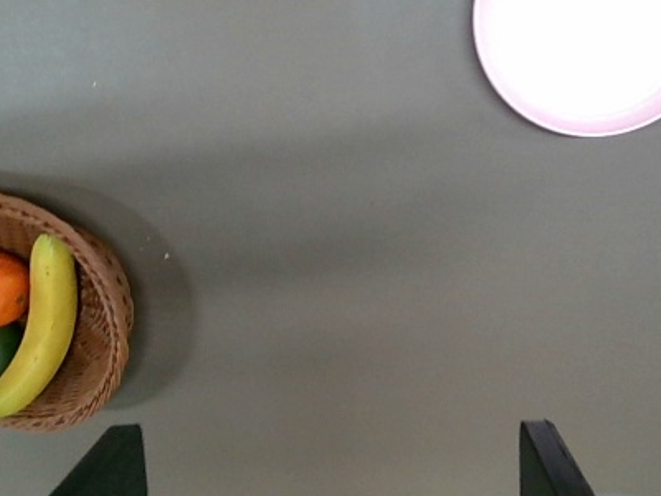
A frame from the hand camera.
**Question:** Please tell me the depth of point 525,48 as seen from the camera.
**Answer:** Roughly 51.2 cm.

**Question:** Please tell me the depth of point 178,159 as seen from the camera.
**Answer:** Roughly 61.7 cm.

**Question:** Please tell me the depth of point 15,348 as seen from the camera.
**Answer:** Roughly 66.0 cm.

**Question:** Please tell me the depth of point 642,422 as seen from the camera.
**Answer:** Roughly 60.0 cm.

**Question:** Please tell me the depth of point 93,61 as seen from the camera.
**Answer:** Roughly 60.6 cm.

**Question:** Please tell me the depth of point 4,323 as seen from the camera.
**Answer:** Roughly 64.4 cm.

